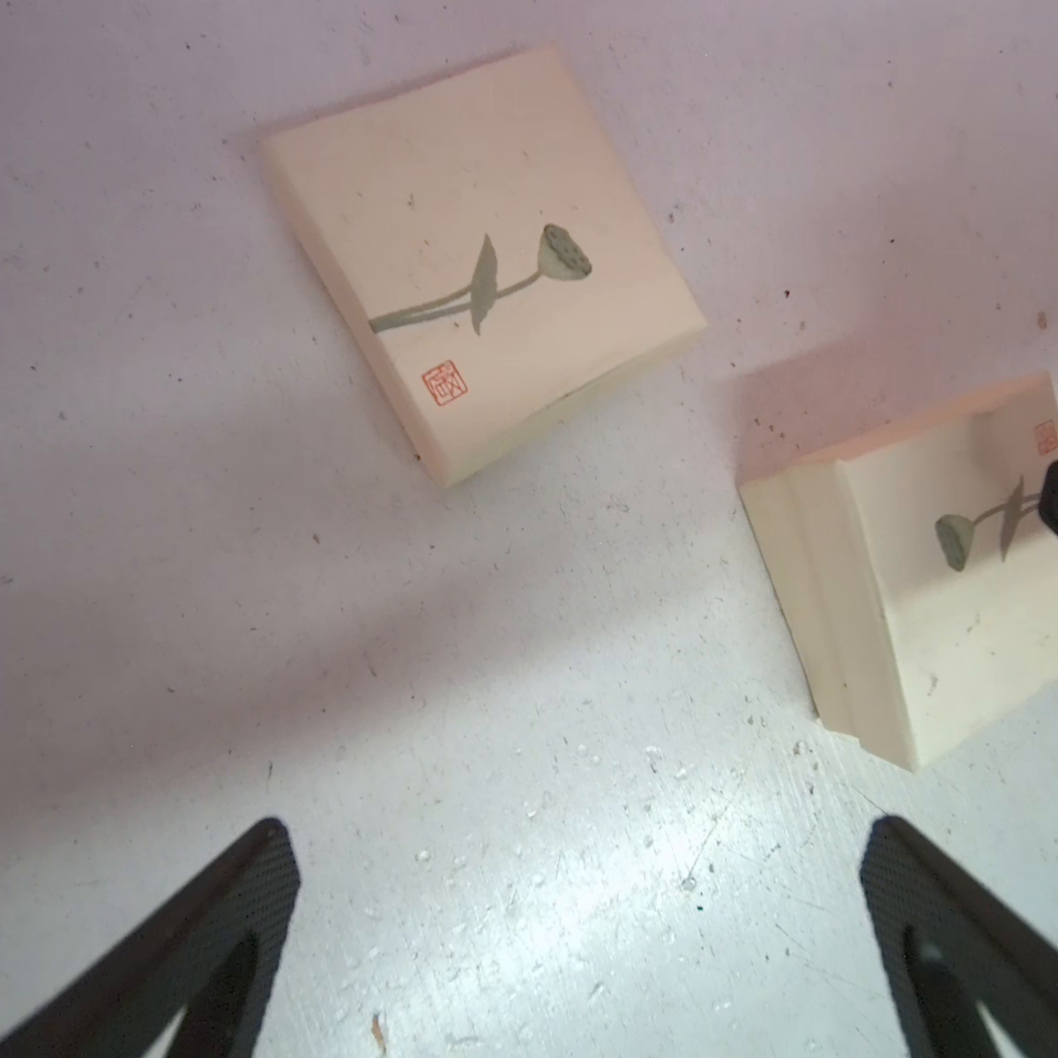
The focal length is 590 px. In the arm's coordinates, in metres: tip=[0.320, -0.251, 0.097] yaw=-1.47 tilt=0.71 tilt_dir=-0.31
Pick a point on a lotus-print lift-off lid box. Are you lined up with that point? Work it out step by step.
Lotus-print lift-off lid box: at (459, 200)
Where the gripper would land if lowered straight down: (486, 756)
Offset right in the picture ≈ -0.016 m
Offset up in the picture ≈ 0.137 m
Picture right, in the arm's axes = (cos(yaw), sin(yaw)) = (cos(-1.47), sin(-1.47)) = (0.101, -0.995)
Picture up, in the arm's axes = (-sin(yaw), cos(yaw)) = (0.995, 0.101)
Move = offset right × picture right + offset up × picture up = -0.016 × (0.101, -0.995) + 0.137 × (0.995, 0.101) = (0.135, 0.030) m
Goal = tip + move = (0.320, -0.251) + (0.135, 0.030) = (0.455, -0.221) m
Length of the move = √(0.135² + 0.030²) = 0.138 m
Lined up (within 0.02 m)? 0.138 ≥ 0.02, so no
